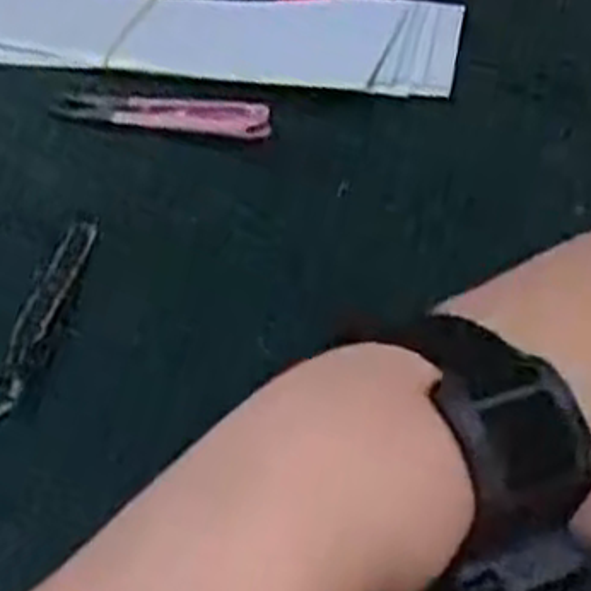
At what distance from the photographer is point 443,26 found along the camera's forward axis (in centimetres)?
56.2

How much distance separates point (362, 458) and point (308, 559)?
0.088 ft

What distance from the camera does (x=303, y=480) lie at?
0.256m

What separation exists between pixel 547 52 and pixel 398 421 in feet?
3.336

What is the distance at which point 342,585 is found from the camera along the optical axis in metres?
0.247

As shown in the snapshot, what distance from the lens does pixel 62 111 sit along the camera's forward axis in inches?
21.05

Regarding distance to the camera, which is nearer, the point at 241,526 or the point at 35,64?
the point at 241,526

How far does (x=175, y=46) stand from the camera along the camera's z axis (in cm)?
56.8

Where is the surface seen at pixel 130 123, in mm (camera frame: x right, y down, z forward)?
(-72, -75, 522)

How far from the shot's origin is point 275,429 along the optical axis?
0.262 m

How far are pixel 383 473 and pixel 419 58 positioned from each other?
32.4cm

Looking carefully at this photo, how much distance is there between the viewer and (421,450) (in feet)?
0.866

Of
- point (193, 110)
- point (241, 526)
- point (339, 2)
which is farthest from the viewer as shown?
point (339, 2)

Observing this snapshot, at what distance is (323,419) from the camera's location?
26.6 centimetres

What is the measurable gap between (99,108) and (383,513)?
1.047ft

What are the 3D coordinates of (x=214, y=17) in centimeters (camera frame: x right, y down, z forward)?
(-4.0, -13.6, 58.6)

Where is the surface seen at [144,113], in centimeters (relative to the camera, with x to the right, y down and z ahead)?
(-6.7, -8.0, 52.3)

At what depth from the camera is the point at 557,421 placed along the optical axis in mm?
278

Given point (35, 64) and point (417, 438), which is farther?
point (35, 64)

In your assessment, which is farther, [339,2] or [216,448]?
[339,2]

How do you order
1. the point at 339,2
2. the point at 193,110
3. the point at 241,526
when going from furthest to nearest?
the point at 339,2 > the point at 193,110 > the point at 241,526

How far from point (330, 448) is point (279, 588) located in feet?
0.116

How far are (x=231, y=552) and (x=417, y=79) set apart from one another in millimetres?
339
